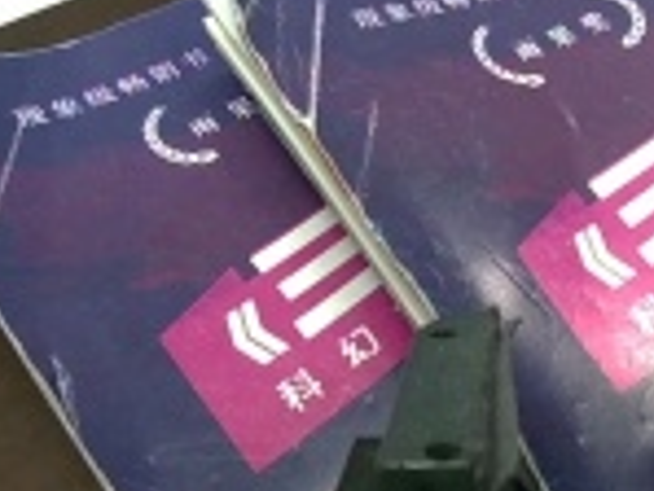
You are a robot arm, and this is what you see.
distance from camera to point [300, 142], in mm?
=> 124 millimeters
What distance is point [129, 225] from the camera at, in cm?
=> 12.3 centimeters
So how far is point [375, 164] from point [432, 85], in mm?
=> 17 millimeters
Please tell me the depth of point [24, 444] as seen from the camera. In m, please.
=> 0.134 meters
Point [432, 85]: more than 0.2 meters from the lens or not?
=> no
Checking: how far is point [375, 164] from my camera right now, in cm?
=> 12.1 centimeters
